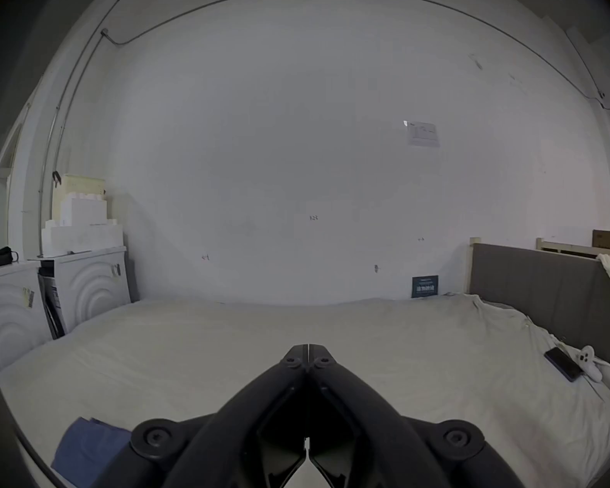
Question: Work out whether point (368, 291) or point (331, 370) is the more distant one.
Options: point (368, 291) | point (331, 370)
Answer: point (368, 291)

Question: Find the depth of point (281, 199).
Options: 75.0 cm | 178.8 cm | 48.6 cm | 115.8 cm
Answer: 115.8 cm

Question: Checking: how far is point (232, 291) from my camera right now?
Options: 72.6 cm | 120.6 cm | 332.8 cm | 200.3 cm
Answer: 120.6 cm

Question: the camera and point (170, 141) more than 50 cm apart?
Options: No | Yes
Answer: Yes

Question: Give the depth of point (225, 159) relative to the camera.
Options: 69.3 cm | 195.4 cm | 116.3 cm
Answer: 116.3 cm

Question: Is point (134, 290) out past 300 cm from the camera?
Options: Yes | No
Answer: No

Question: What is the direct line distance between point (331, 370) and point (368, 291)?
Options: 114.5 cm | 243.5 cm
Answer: 114.5 cm

